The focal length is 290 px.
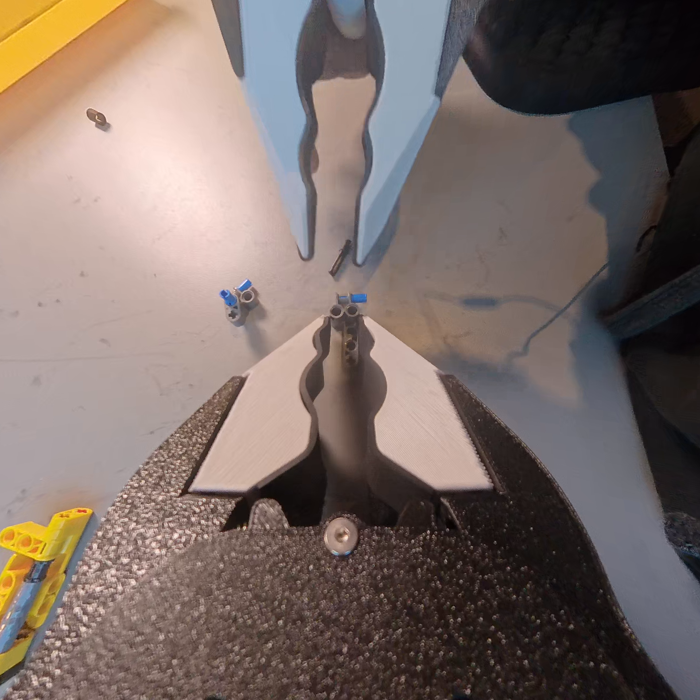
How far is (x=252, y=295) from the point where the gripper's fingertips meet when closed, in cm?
5.8

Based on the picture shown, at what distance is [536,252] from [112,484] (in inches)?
10.10

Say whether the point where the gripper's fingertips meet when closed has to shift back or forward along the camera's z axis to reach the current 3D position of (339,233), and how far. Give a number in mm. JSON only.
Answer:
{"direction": "forward", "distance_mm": 26}

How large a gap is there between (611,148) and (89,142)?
35.0 centimetres

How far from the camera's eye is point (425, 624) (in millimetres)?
42

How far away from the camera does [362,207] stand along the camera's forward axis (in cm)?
11.8

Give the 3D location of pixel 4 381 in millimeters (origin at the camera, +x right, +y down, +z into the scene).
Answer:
(-183, 17, 156)

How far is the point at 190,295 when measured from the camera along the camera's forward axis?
0.169m

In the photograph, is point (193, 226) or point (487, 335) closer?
point (487, 335)

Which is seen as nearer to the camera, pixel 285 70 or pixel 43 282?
pixel 285 70

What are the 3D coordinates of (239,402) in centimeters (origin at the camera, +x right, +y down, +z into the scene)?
(-3.2, 1.5, 8.6)

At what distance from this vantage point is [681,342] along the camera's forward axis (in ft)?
0.438

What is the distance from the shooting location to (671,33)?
190mm

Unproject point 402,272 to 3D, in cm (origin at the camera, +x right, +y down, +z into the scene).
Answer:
(3.1, -4.5, 17.1)

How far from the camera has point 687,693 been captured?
0.116 m

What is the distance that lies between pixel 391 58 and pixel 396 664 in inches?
5.95

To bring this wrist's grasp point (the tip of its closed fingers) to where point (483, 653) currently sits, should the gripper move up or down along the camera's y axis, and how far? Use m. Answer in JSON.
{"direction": "down", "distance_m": 0.056}

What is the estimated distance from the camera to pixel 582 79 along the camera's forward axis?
0.188 m

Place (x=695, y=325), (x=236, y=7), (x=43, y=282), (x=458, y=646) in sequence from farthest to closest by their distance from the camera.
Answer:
(x=43, y=282)
(x=695, y=325)
(x=236, y=7)
(x=458, y=646)

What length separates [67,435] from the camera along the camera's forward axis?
0.485 ft

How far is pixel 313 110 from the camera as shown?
0.112 metres

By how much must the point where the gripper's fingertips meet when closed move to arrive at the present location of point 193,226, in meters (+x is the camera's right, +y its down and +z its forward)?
(-0.097, -0.062, 0.029)

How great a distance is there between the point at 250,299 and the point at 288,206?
0.062 metres

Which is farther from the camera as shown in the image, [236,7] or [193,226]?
[193,226]

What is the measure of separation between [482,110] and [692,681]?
12.32 inches

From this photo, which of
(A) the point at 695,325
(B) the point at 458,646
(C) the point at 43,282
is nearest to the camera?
(B) the point at 458,646

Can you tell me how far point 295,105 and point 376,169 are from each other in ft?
0.117
